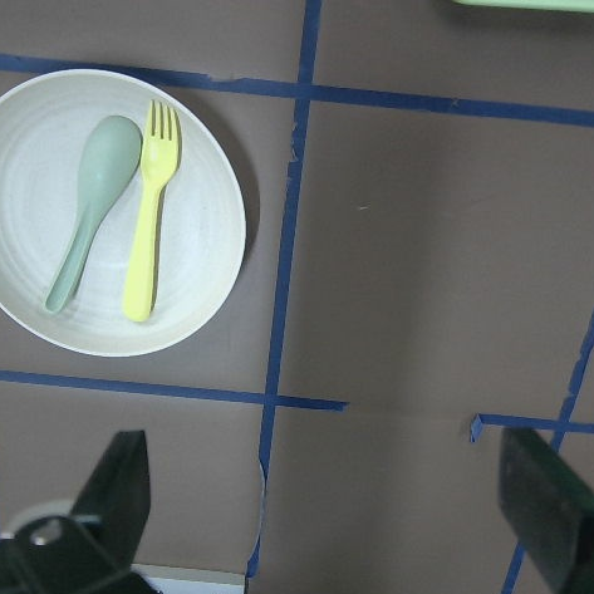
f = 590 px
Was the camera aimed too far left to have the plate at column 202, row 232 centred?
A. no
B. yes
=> A
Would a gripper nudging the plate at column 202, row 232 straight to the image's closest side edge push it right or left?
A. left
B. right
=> A
